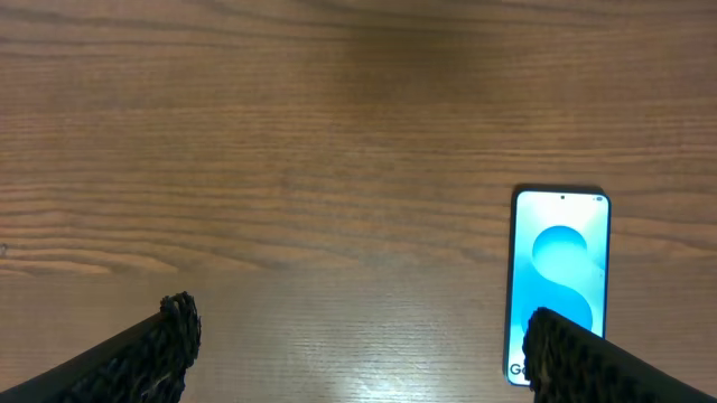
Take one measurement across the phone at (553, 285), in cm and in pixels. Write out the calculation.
Real span ≈ 7.6 cm
Opposite edges: (509, 283), (606, 288)
Span in the image = √((606 − 509)² + (288 − 283)²) = 97 px
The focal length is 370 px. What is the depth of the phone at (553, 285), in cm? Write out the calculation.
Depth = focal length × real span ÷ span in the image = 370 × 7.6 ÷ 97 = 29.0 cm
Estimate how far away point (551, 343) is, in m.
0.088
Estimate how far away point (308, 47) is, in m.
0.314
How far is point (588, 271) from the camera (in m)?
0.287
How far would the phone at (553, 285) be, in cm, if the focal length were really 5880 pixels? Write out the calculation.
Depth = focal length × real span ÷ span in the image = 5880 × 7.6 ÷ 97 = 460.7 cm
